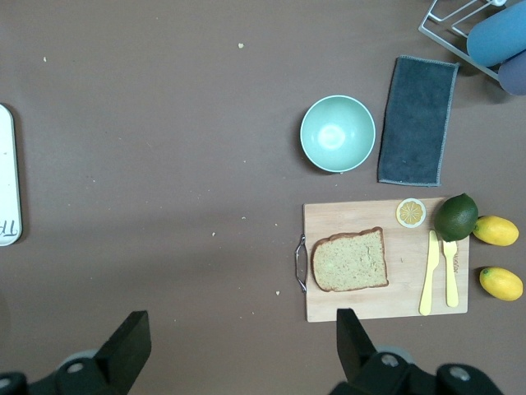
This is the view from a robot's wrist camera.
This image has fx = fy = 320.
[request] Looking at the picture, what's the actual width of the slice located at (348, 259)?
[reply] 0.144 meters.
